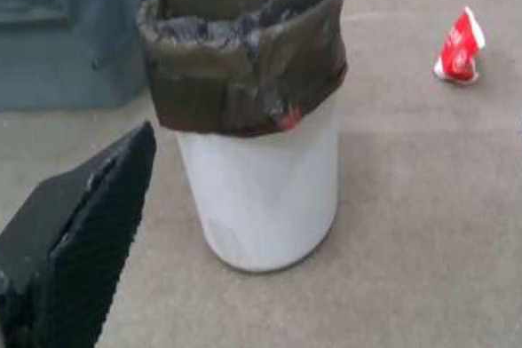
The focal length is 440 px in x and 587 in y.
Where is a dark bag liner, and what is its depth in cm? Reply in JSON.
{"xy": [238, 33], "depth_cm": 42.7}
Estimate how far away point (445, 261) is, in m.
0.527
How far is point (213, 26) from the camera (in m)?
0.433
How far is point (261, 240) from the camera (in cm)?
52.7
